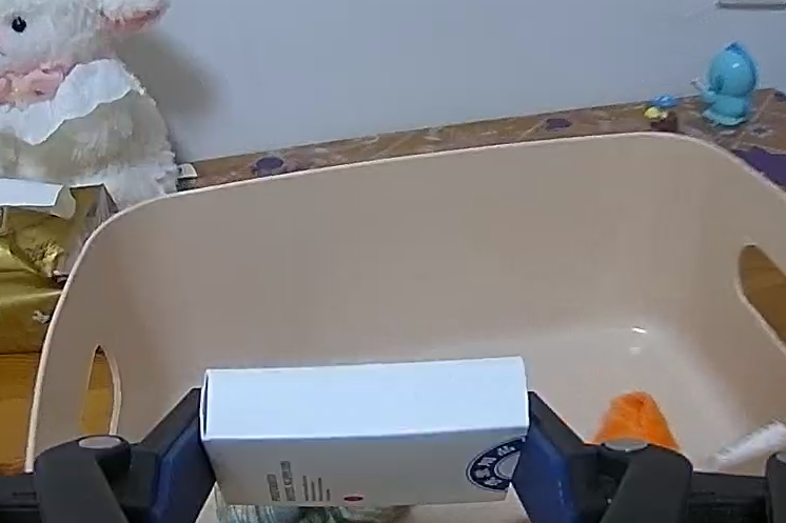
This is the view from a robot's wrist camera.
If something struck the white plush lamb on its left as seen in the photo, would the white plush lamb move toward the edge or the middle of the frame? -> The middle
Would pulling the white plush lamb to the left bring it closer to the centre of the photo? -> No
